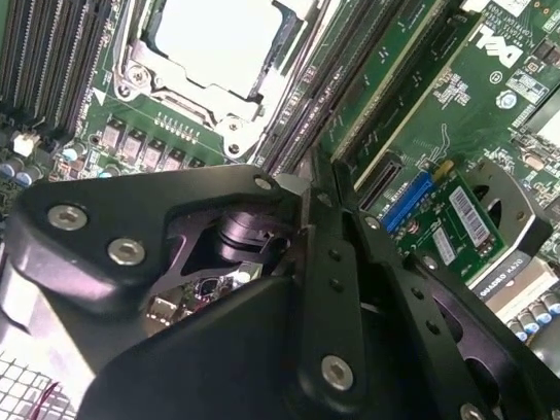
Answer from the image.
Would pixel [209, 23] be farther from the viewpoint than pixel [380, 416]? Yep.
How much extra distance from the camera does pixel [342, 95] have compared with pixel [250, 419]? Measure in centimetres. Tell me briefly. Estimated 11.5 centimeters.
I wonder if pixel [185, 363] is further away from the camera than pixel [313, 90]. Nope.
What's the spatial distance between pixel [342, 95] and pixel [380, 416]? Measure in centimetres. Tell me briefly. Around 13.6 centimeters, point to point.
Estimate, in the real 3D scene, the distance from pixel [530, 45] to pixel [185, 363]. Measure in centimetres. Answer in a sentence. I get 17.5 centimeters.
